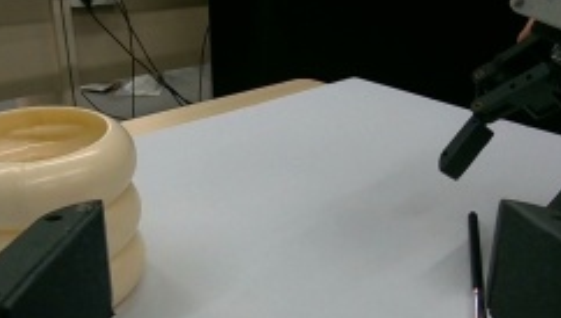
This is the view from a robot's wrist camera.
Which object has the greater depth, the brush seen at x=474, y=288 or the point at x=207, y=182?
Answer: point at x=207, y=182
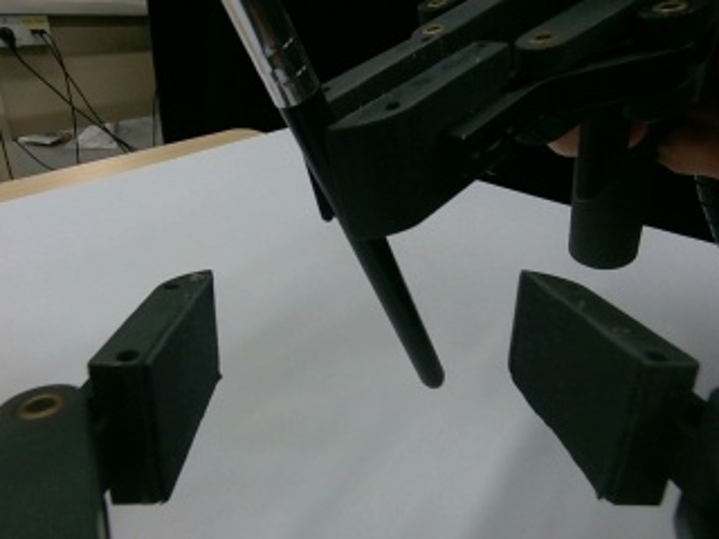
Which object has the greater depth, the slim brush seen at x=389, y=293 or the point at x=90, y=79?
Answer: point at x=90, y=79
